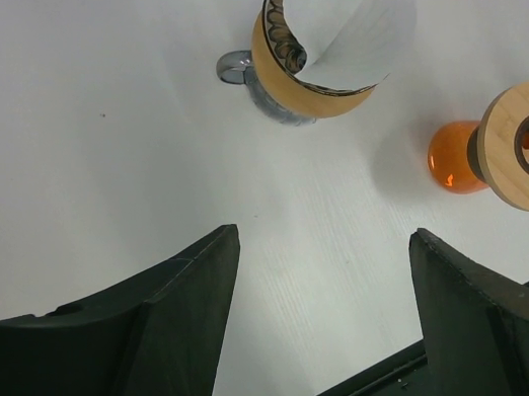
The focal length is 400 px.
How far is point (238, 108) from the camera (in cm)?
43.8
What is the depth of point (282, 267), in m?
0.446
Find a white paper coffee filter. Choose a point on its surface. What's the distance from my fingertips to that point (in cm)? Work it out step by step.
Where the fingertips would meet: at (321, 239), depth ≈ 14.9 cm
White paper coffee filter: at (349, 0), depth ≈ 31.5 cm
Ahead = object depth − fingertip depth = 31.5 − 14.9 = 16.6 cm
Right of the fingertips ≈ 2.3 cm
Down from the fingertips ≈ -16.9 cm
Total distance = √(ahead² + right² + down²) = √(16.6² + 2.3² + (-16.9)²) = 23.8 cm
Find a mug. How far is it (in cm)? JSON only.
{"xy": [266, 68], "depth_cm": 31.3}
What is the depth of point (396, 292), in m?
0.473
